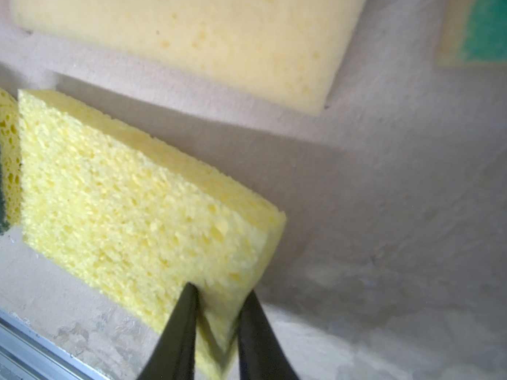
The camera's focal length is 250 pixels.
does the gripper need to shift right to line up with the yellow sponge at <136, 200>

No.

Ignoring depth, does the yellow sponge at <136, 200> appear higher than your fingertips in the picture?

Yes.

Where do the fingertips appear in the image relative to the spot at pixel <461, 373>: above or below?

Above.

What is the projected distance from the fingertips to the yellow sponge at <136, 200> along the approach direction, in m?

0.010 metres.

